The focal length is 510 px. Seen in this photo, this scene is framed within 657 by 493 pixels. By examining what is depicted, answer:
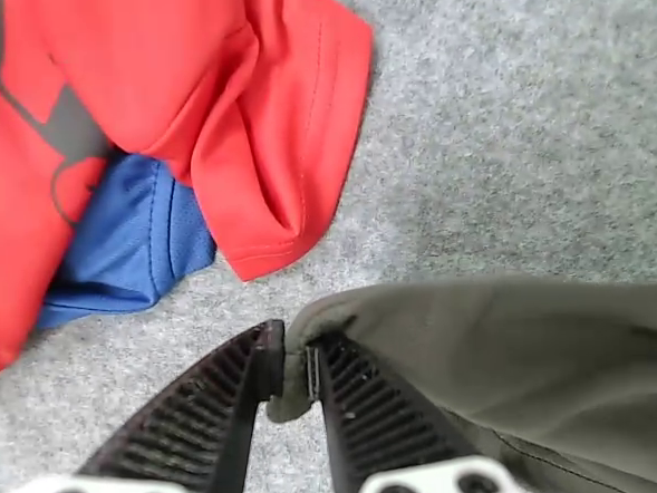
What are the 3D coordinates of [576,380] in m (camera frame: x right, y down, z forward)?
(0.077, 0.042, 0.160)

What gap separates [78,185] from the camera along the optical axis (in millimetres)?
157

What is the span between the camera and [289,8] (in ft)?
0.519

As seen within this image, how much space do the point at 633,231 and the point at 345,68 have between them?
11.1cm

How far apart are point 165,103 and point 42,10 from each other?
0.150ft

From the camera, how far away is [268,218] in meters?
0.160

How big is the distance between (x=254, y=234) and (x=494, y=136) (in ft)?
0.284

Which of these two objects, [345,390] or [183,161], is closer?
[345,390]

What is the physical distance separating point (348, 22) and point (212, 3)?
0.044m

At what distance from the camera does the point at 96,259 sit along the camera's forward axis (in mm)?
176

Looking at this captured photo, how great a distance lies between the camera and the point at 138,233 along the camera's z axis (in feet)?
0.572

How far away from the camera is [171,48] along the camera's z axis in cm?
13.9

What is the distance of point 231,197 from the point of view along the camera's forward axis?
159 millimetres

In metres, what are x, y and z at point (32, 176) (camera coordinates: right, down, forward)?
(-0.090, -0.021, 0.153)

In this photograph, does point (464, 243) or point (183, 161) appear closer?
point (183, 161)

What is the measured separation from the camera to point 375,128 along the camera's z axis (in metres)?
0.174

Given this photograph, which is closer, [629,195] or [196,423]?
[196,423]
